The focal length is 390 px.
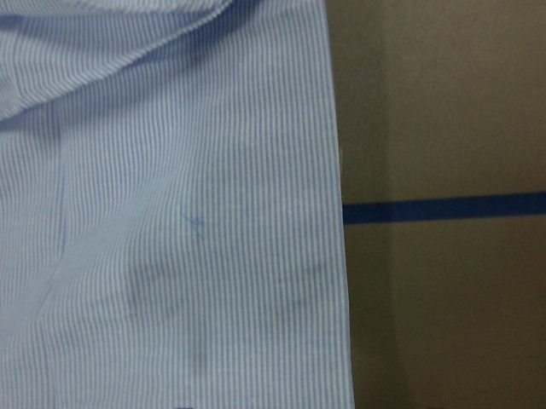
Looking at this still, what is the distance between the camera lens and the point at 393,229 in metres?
0.18

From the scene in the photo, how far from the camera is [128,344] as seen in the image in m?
0.18

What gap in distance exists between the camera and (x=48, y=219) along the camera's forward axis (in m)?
0.21

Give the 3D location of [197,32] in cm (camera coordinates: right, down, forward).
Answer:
(-3.7, -8.2, 19.0)

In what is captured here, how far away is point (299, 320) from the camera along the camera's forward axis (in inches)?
6.81

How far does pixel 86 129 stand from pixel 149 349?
0.12 meters

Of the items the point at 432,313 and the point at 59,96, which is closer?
the point at 432,313

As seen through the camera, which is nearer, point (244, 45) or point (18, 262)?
point (244, 45)

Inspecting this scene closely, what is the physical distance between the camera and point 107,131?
0.20 m

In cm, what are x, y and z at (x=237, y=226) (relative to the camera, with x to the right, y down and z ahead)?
(-1.6, 1.0, 17.8)

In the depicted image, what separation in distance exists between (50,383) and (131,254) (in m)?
0.08

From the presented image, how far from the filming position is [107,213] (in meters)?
0.20

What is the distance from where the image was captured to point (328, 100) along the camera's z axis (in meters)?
0.18

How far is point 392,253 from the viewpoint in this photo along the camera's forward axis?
17.8 centimetres

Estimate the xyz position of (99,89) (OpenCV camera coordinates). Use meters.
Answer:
(-0.090, -0.059, 0.203)

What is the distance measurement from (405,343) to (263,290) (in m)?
0.07

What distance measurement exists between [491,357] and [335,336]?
6.5 centimetres

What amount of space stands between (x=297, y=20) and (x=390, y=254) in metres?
0.12

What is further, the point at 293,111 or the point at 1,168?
the point at 1,168

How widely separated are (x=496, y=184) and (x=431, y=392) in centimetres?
9.4

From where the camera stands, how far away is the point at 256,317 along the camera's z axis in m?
0.17
